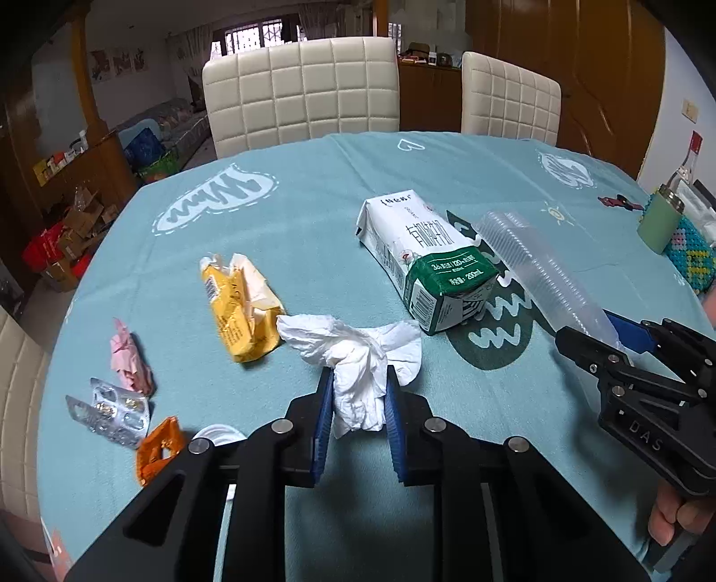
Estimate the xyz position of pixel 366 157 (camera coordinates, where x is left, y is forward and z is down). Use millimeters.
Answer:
(-11, 329, -195)

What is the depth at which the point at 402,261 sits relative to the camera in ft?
0.51

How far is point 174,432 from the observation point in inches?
4.24

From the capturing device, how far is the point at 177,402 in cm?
13.3

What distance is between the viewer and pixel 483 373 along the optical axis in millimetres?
145

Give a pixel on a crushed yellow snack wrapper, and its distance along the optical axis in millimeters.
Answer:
(240, 308), 152 millimeters

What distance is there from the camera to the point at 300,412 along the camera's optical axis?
3.31 inches

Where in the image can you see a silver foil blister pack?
(109,413)

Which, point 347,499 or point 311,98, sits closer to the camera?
point 347,499

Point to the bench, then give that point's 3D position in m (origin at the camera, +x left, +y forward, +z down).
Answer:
(313, 187), at (0.049, 0.276, -0.126)

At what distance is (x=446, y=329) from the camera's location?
16.4 cm

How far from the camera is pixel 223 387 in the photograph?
0.466 ft

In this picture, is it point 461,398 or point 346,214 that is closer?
point 461,398

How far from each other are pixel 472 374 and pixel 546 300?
6.9 cm

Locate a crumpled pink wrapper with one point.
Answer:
(129, 358)

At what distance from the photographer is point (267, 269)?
20.0cm

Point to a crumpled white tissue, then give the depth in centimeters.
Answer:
(358, 358), 11.5 centimeters

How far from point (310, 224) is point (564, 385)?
23.5 centimetres

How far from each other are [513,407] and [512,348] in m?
0.04

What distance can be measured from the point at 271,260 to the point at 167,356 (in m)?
0.11

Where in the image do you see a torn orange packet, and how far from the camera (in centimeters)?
(159,449), 10.6 centimeters

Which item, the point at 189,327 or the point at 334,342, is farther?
the point at 189,327

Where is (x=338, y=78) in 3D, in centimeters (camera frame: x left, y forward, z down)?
(3.9, 39.9, -43.6)
